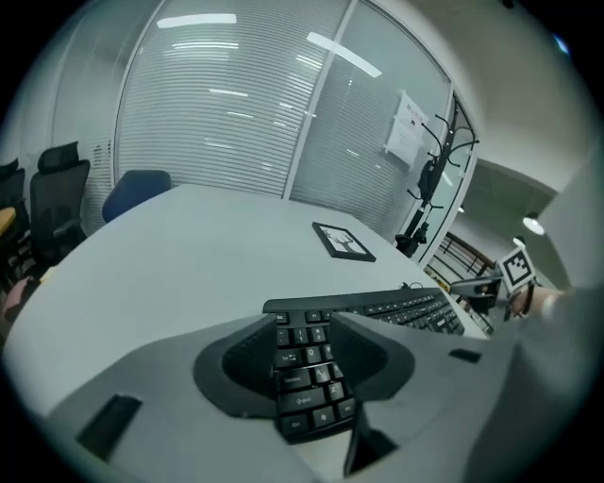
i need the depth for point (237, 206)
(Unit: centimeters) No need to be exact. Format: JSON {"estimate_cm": 48}
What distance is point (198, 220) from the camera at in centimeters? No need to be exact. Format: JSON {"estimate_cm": 32}
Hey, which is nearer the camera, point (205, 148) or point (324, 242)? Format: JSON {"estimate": "point (324, 242)"}
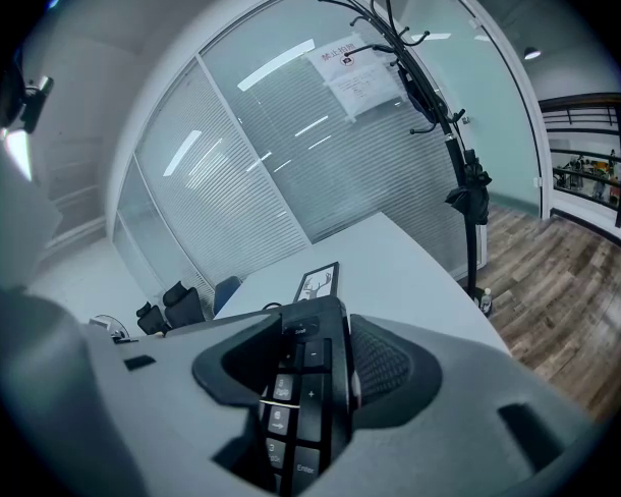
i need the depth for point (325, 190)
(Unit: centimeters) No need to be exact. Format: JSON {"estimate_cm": 78}
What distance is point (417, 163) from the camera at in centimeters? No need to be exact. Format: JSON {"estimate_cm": 62}
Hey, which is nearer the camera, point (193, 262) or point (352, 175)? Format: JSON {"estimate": "point (352, 175)"}
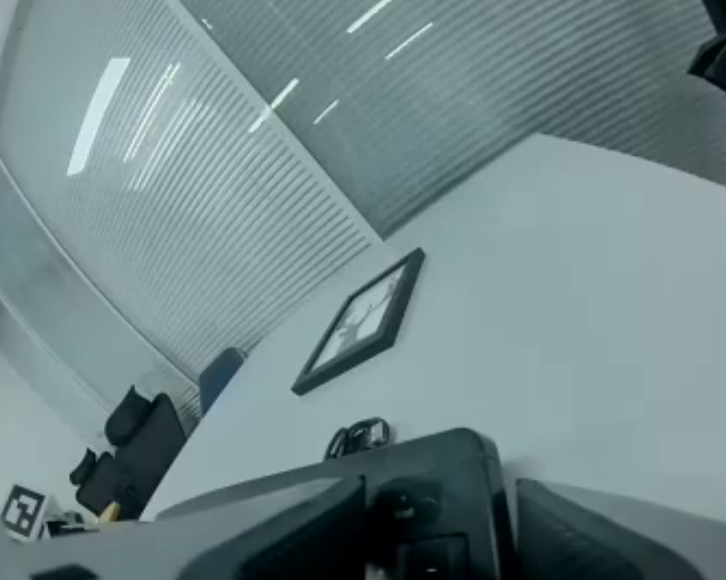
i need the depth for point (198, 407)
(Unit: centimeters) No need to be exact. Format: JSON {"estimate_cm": 146}
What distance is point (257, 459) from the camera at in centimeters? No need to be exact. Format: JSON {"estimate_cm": 32}
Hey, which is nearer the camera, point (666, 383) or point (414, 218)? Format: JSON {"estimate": "point (666, 383)"}
